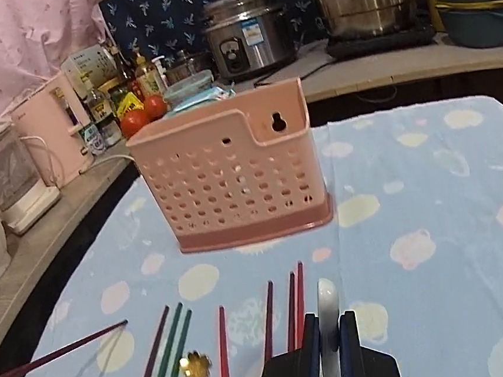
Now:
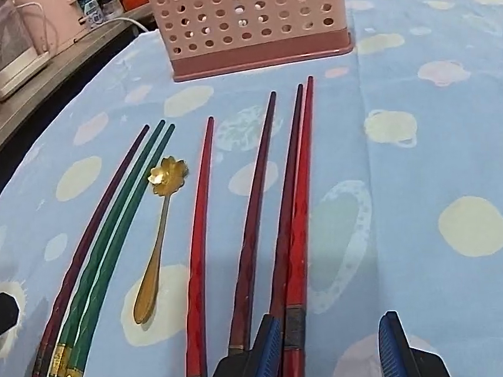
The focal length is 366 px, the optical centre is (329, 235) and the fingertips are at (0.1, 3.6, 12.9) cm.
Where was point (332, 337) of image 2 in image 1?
out of view
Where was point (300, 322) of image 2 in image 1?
out of view
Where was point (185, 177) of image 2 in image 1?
[209, 368]
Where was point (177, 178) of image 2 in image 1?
[203, 370]
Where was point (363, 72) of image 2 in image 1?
[343, 254]
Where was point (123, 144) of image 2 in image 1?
[149, 323]
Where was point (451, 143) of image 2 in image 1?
[415, 335]
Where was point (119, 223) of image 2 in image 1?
out of view
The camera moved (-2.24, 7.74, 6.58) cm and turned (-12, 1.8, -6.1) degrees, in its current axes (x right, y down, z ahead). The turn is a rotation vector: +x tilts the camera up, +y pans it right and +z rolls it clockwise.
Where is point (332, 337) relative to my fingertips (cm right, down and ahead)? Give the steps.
Match in image 1: out of view, so can't triangulate
Depth by eye ≈ 14.3 cm
Right of the camera = (x - centre x) · depth / focal length = (332 - 329) · 14.3 / 366 = 0.1 cm
Down from the camera = (y - centre y) · depth / focal length = (337 - 235) · 14.3 / 366 = 4.0 cm
Offset = (right, down, depth) - fingertips = (0.1, 4.0, 14.3) - (0.1, 3.6, 12.9) = (0.0, 0.4, 1.4) cm
Between the fingers? maybe
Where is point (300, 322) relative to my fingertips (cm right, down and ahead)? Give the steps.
Match in image 1: out of view, so can't triangulate
Depth by eye ≈ 14.5 cm
Right of the camera = (x - centre x) · depth / focal length = (300 - 329) · 14.5 / 366 = -1.1 cm
Down from the camera = (y - centre y) · depth / focal length = (322 - 235) · 14.5 / 366 = 3.4 cm
Offset = (right, down, depth) - fingertips = (-1.1, 3.4, 14.5) - (0.1, 3.6, 12.9) = (-1.2, -0.2, 1.6) cm
Between the fingers? no
